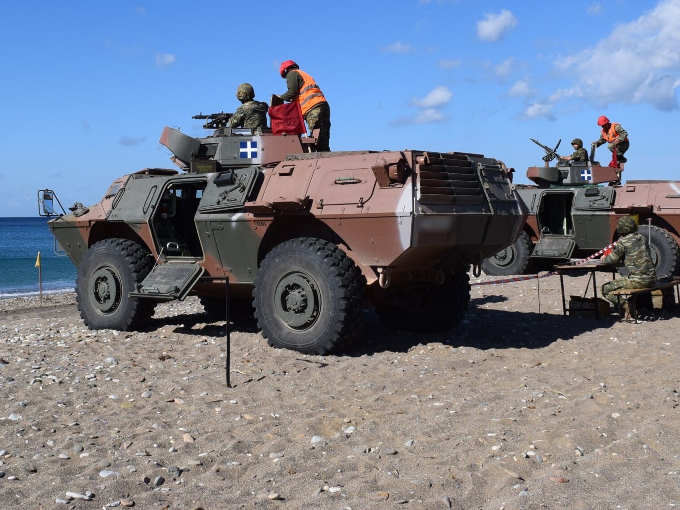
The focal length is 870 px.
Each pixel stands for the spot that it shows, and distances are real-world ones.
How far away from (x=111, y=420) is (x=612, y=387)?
3809mm

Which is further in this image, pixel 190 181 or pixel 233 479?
pixel 190 181

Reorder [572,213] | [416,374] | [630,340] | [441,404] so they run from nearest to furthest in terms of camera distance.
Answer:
1. [441,404]
2. [416,374]
3. [630,340]
4. [572,213]

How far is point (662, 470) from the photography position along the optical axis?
488 centimetres

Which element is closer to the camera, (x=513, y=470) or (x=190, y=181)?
(x=513, y=470)

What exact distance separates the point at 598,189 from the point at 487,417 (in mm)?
11507

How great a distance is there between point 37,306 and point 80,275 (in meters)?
11.4

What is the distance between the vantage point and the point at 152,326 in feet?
34.2

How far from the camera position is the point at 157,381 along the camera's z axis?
290 inches

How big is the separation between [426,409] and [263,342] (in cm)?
308

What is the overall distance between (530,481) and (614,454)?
2.40ft

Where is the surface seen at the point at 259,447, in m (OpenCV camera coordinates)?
(-0.50, 1.19, 5.38)

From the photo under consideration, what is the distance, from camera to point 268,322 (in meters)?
8.66

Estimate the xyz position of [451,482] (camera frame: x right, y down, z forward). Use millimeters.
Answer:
(589, 1210, 4706)

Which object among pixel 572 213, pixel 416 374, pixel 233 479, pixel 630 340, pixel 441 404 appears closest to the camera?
pixel 233 479

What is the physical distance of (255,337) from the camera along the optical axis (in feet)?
31.3

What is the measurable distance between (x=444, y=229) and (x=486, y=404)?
211cm

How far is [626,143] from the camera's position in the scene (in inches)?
728

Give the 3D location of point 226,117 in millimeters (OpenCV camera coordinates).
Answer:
(-1464, -1775, 11191)

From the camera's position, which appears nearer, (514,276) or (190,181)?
(190,181)

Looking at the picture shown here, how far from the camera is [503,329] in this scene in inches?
398

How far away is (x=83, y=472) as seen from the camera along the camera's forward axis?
4811 mm

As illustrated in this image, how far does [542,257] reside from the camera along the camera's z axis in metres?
17.2
